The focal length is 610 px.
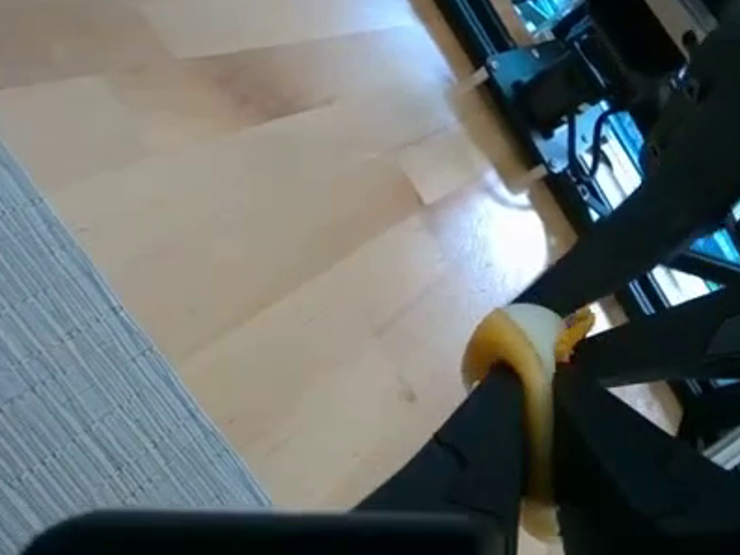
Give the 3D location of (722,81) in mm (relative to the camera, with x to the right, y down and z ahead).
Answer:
(69, -39, 110)

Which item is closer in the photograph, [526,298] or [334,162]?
[526,298]

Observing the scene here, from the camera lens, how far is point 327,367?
335 mm

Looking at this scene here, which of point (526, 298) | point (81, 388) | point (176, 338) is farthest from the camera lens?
point (176, 338)

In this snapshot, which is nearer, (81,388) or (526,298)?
(526,298)

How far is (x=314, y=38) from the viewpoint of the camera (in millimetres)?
437

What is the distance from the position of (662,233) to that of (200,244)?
0.807ft

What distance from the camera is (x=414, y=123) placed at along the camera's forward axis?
0.48 metres

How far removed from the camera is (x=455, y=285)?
0.43m

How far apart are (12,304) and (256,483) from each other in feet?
0.41

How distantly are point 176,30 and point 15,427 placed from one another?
229 millimetres

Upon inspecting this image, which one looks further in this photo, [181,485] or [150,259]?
[150,259]

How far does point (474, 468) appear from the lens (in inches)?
2.51

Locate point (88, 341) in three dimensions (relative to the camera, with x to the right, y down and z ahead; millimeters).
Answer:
(-114, 26, 264)

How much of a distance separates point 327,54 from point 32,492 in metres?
0.33

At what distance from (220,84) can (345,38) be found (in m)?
0.14

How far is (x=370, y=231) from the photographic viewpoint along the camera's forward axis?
0.40 m

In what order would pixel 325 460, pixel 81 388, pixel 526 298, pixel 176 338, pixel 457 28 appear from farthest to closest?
pixel 457 28
pixel 325 460
pixel 176 338
pixel 81 388
pixel 526 298

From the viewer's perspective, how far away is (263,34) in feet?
1.33

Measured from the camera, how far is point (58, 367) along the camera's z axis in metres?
0.25

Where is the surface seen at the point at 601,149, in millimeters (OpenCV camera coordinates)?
(244, -135, 611)

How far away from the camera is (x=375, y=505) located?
0.06 m

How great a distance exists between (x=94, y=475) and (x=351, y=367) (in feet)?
0.46
